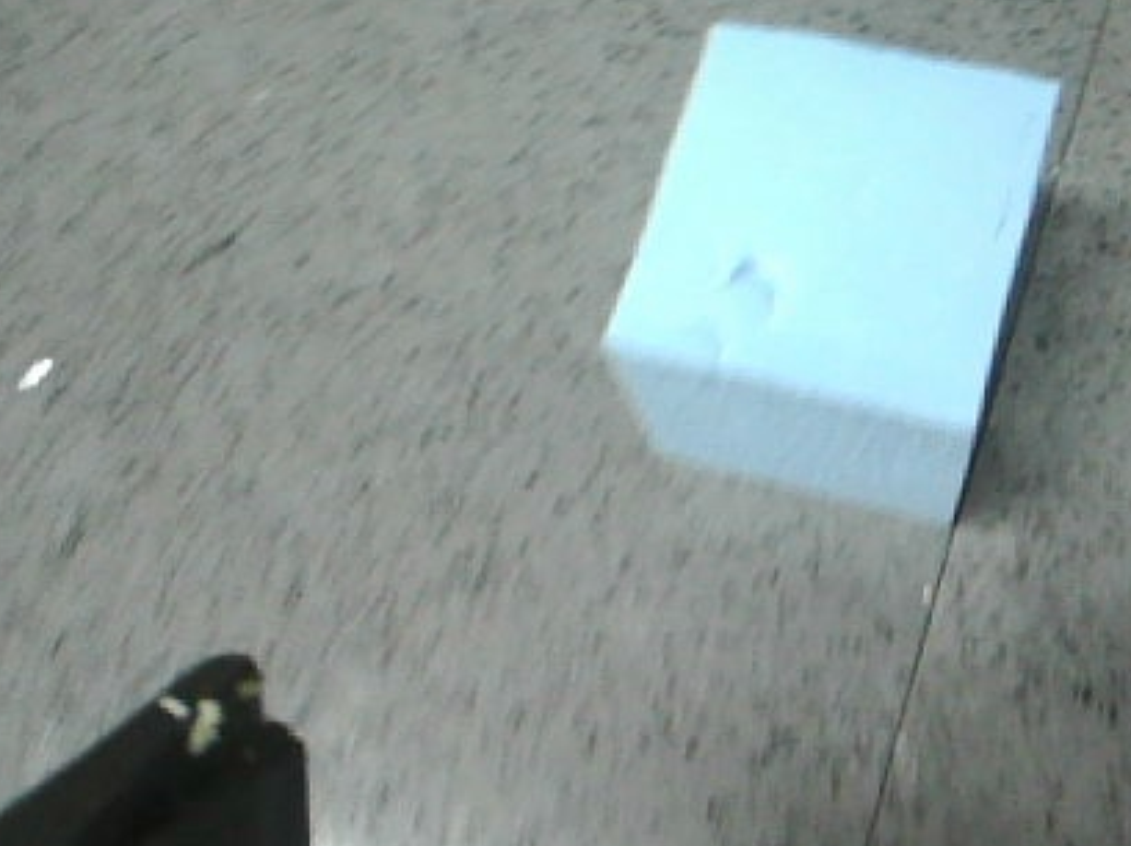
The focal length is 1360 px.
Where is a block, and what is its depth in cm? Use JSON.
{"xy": [803, 333], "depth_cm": 21.1}
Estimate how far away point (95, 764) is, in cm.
9.3
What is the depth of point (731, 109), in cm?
22.7
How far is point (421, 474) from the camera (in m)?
0.270
